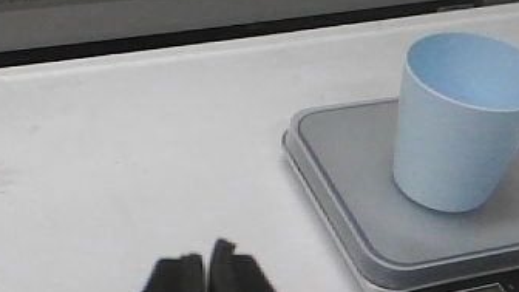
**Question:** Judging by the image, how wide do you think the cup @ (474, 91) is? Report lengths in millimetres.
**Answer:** 66 mm

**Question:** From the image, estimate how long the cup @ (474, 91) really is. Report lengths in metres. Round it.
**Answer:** 0.10 m

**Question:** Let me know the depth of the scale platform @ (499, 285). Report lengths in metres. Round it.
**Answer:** 0.41 m

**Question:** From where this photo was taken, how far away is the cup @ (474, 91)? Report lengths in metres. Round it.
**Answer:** 0.44 m

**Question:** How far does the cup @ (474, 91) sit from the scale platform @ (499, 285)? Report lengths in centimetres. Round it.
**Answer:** 11 cm

